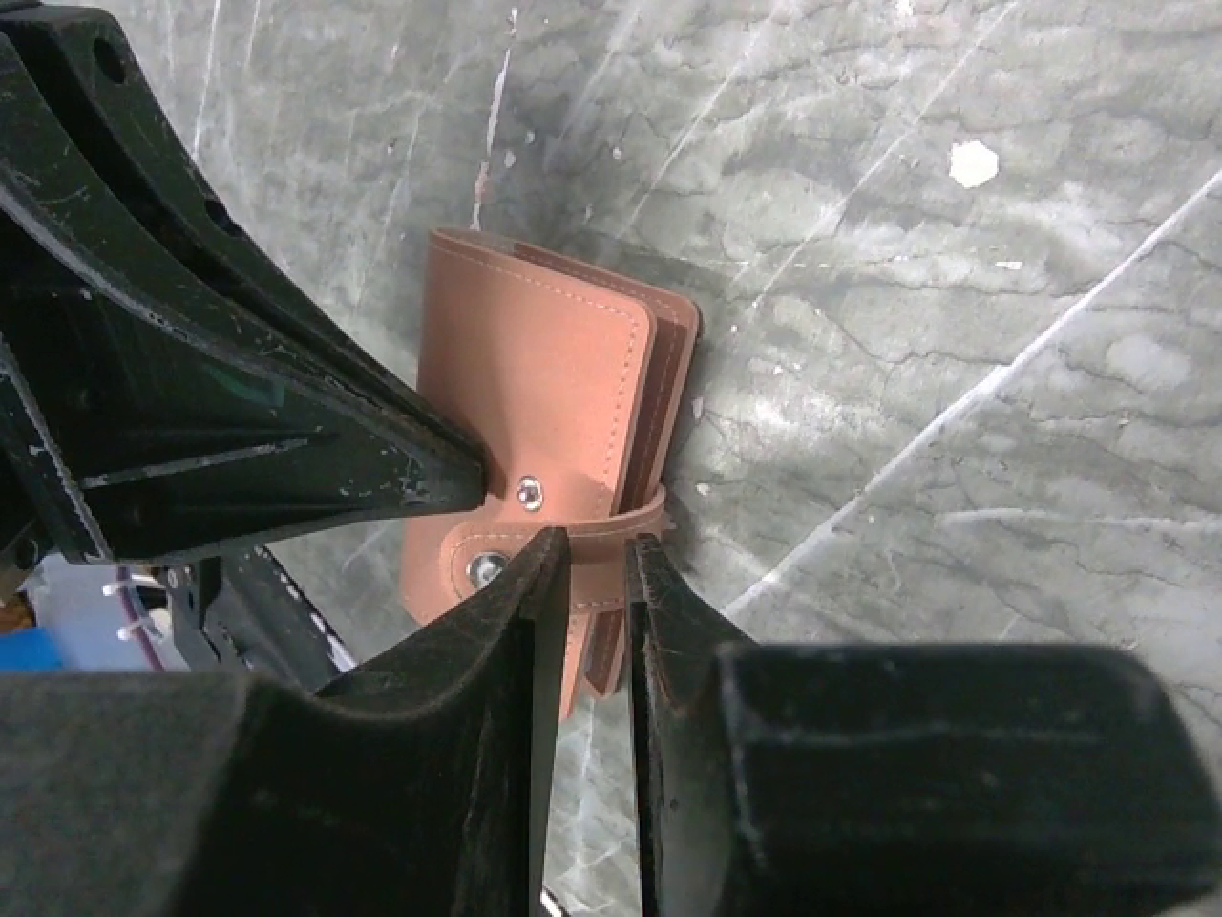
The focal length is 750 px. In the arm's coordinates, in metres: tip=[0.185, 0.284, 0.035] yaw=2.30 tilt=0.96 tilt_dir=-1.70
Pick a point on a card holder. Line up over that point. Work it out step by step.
Card holder: pixel (554, 354)
Going straight down, the gripper lands at: (687, 512)
Offset right in the image ~ -0.022 m
Offset up in the image ~ 0.034 m
Image right, in the arm's axes = (cos(yaw), sin(yaw)) = (cos(2.30), sin(2.30)) = (-0.666, 0.746)
Image up, in the arm's axes = (-sin(yaw), cos(yaw)) = (-0.746, -0.666)
Move = offset right * image right + offset up * image up = -0.022 * (-0.666, 0.746) + 0.034 * (-0.746, -0.666) = (-0.011, -0.039) m
Goal = tip + move = (0.185, 0.284) + (-0.011, -0.039) = (0.174, 0.245) m
Length of the move = sqrt((-0.011)**2 + (-0.039)**2) = 0.041 m
Already lined up (within 0.02 m)? 0.041 >= 0.02, so no
